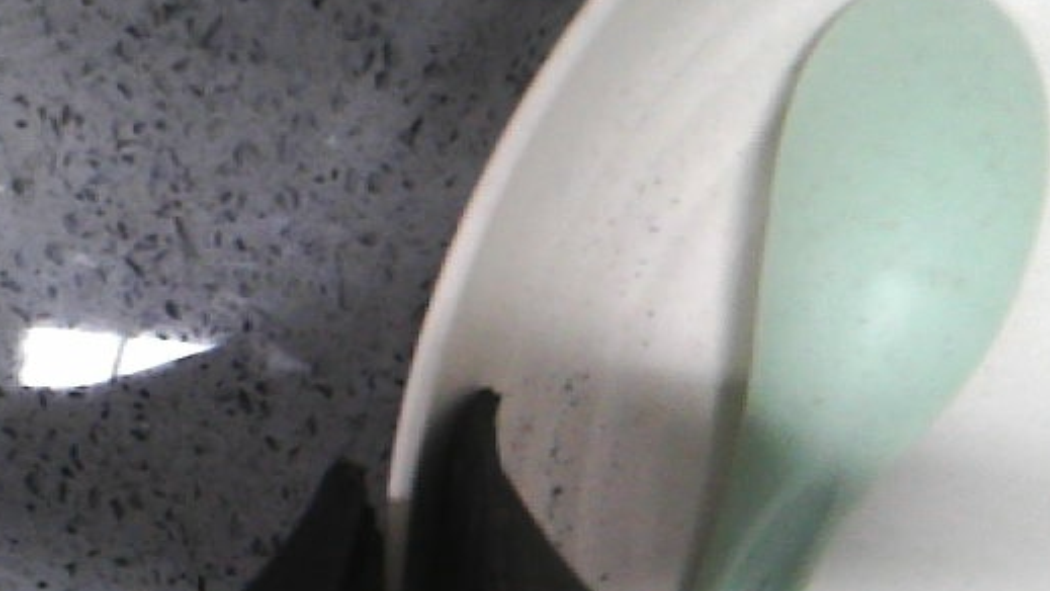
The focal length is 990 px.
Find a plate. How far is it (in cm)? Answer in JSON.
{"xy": [597, 272], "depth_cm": 14.2}
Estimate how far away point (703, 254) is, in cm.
14.6
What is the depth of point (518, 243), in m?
0.13
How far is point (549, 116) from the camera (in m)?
0.12
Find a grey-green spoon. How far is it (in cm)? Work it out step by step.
Pixel: (907, 189)
Opposite edges: (756, 326), (967, 374)
Size in the image = sqrt((967 - 756)^2 + (374 - 326)^2) = 216 px
Actual size: about 3.2 cm
Distance from the camera = focal length * actual size / size in the image = 990 * 3.2 / 216 = 14.7 cm
